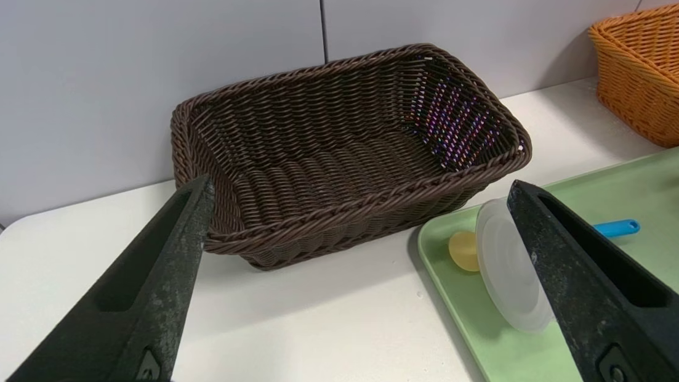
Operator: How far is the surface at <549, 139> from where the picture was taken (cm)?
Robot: About 49 centimeters from the camera.
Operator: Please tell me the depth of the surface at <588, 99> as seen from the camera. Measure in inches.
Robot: Around 21 inches.
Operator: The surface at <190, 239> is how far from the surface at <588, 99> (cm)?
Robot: About 59 centimeters.
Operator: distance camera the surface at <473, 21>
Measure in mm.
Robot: Looks like 451 millimeters.
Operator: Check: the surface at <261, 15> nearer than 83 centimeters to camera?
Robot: Yes.
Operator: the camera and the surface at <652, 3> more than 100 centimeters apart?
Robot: No.
